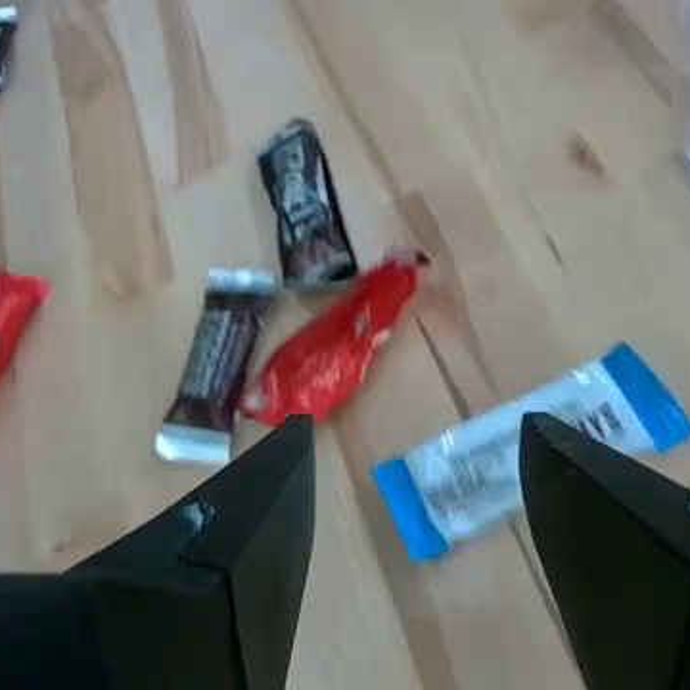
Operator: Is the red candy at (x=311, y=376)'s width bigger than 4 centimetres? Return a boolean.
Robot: false
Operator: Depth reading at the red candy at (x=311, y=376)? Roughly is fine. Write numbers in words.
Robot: twenty-two centimetres
